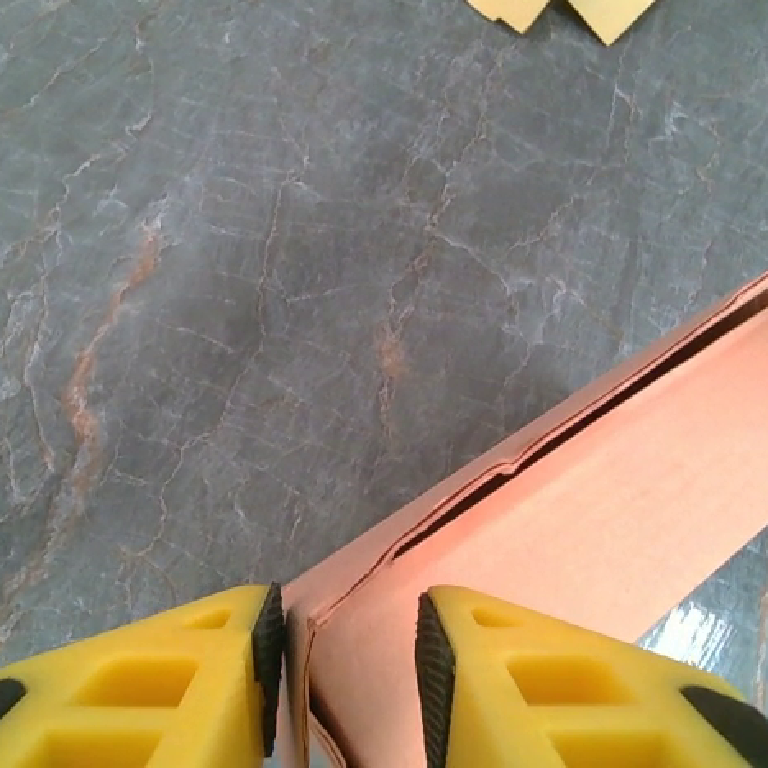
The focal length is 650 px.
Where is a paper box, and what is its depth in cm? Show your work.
Position in the image: (591, 521)
Endpoints: (537, 421), (662, 613)
Apparent size = √((662 - 537)² + (613 - 421)²) = 229 px
Real size ≈ 4.4 cm
Distance = focal length × real size / apparent size = 650 × 4.4 / 229 = 12.5 cm
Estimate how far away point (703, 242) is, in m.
0.299
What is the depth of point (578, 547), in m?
0.125
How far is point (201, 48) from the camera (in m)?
0.286
